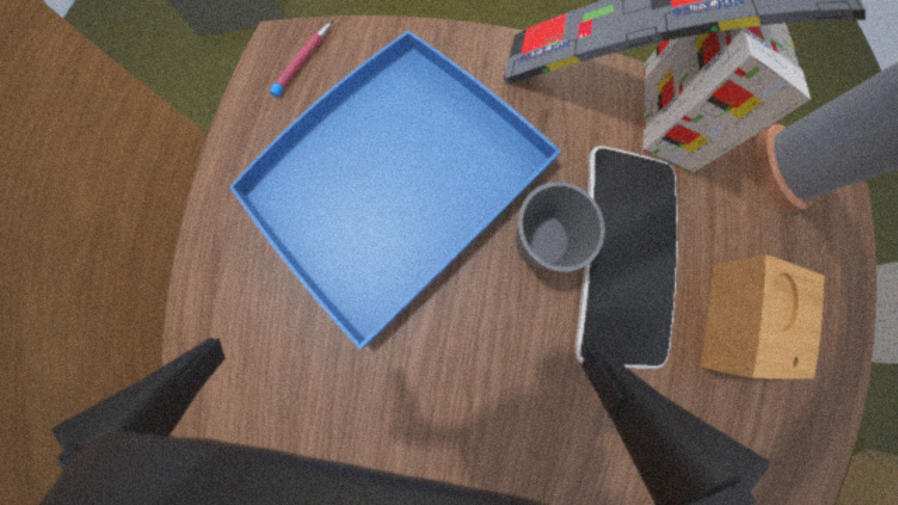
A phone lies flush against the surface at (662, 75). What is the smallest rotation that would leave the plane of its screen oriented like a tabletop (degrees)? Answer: About 90°.
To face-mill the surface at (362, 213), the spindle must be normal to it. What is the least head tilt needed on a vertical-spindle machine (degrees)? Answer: About 0°.
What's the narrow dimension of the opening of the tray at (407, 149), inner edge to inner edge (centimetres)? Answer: About 14.8cm.
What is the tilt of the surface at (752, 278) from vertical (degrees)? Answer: About 0°.
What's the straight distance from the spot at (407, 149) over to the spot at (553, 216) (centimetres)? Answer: About 11.1cm.
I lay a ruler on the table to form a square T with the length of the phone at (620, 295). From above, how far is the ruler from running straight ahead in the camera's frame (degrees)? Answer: About 82°.
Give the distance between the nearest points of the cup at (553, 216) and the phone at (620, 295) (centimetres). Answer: About 1.4cm.
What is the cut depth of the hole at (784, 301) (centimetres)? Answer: About 0.5cm.
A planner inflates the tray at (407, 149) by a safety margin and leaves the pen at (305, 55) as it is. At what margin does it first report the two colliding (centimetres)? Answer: About 4.6cm.
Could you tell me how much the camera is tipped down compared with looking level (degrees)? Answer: About 82°.
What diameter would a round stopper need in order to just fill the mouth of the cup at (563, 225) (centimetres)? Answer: About 4.5cm.
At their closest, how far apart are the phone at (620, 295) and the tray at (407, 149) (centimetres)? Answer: About 2.7cm.
